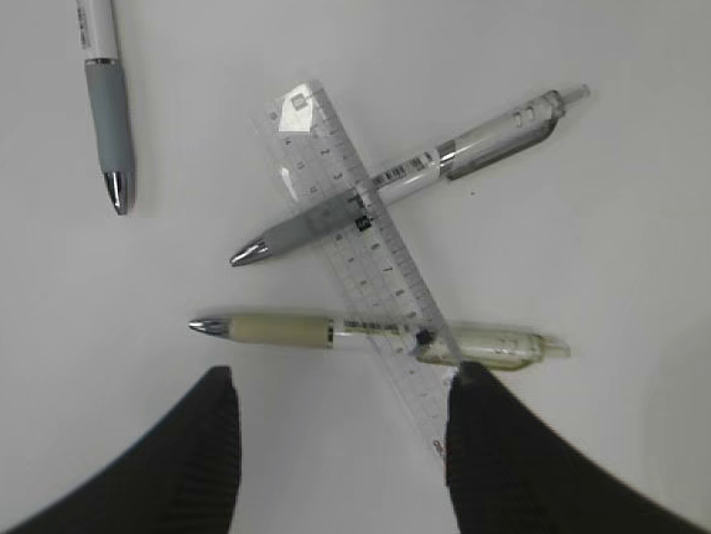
<question>What's the depth of the point at (515, 232) in this frame (cm)?</question>
<answer>About 24.2 centimeters.</answer>
<question>What's the depth of the point at (124, 139) in this frame (cm)?</question>
<answer>About 22.2 centimeters.</answer>
<question>What's the depth of the point at (460, 10) in this frame (cm)?</question>
<answer>About 22.8 centimeters.</answer>
<question>What's the depth of the point at (638, 512) in this frame (cm)?</question>
<answer>About 7.2 centimeters.</answer>
<question>What's the depth of the point at (219, 227) in this frame (cm)?</question>
<answer>About 23.6 centimeters.</answer>
<question>What's the depth of the point at (588, 356) in this frame (cm)?</question>
<answer>About 25.2 centimeters.</answer>
